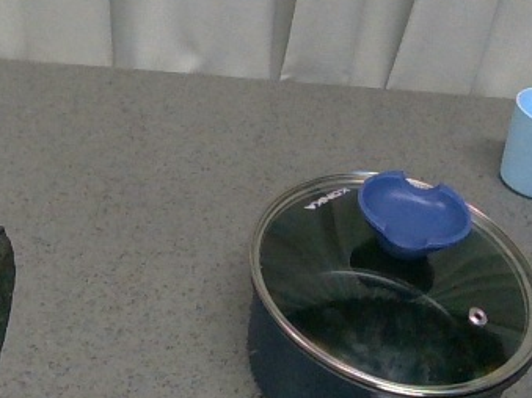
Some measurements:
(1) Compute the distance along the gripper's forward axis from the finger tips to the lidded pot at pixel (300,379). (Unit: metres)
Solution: I'd say 0.145 metres.
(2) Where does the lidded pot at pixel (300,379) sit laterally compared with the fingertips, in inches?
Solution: 1.4 inches right, approximately.
